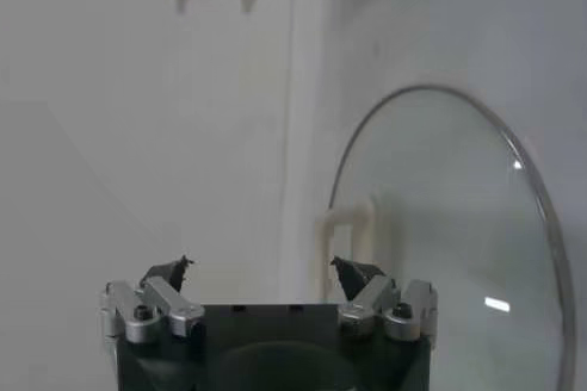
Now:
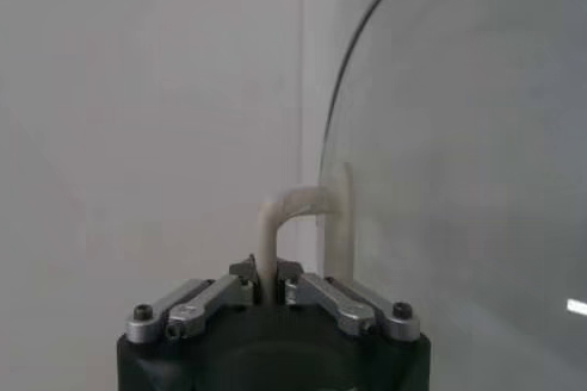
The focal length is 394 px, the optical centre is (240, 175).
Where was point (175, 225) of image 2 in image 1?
[169, 241]
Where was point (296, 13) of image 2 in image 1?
[280, 71]
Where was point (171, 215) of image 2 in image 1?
[165, 232]
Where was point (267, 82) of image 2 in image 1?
[253, 125]
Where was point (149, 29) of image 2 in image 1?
[159, 75]
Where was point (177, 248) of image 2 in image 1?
[168, 261]
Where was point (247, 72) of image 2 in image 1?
[237, 115]
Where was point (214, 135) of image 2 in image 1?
[206, 166]
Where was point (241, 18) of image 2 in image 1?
[235, 72]
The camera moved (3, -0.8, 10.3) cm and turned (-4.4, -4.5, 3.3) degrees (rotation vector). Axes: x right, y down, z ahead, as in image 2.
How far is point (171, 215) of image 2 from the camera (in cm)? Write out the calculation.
In image 1: (165, 232)
Lens distortion: small
With the camera's turn undone = (165, 232) rotated by (4.4, 4.5, -3.3) degrees = (200, 204)
Shift in x = 200 - 171 = 29 px
Pixels from centre = 200 - 240 = -40 px
Depth = (focal length * move right - pixels from centre * move ahead) / shift = (394 * 3 - (-40) * 10.3) / 29 = (1182 - (-412)) / 29 = 1594 / 29 = 55.0 cm
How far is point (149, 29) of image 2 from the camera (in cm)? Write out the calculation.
In image 1: (159, 75)
Lens distortion: small
With the camera's turn undone = (159, 75) rotated by (4.4, 4.5, -3.3) degrees = (183, 48)
Shift in x = 183 - 149 = 34 px
Pixels from centre = 183 - 240 = -57 px
Depth = (focal length * move right - pixels from centre * move ahead) / shift = (394 * 3 - (-57) * 10.3) / 34 = (1182 - (-587.1)) / 34 = 1769.1 / 34 = 52.0 cm
